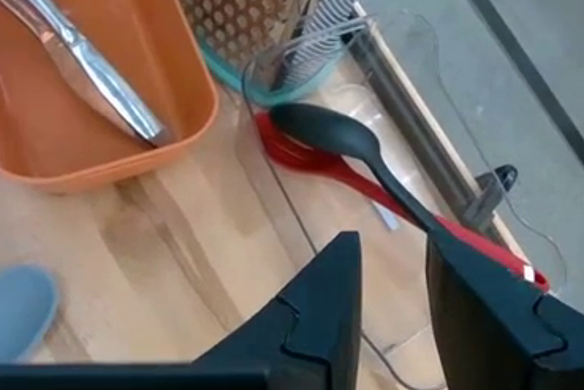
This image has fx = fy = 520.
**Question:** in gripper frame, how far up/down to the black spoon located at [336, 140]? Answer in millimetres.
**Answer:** You'd move 64 millimeters down.

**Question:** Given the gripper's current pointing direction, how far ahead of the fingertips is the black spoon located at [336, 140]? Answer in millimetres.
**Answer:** Something like 288 millimeters.

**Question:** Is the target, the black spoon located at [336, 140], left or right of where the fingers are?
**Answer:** Left, judging by the image.

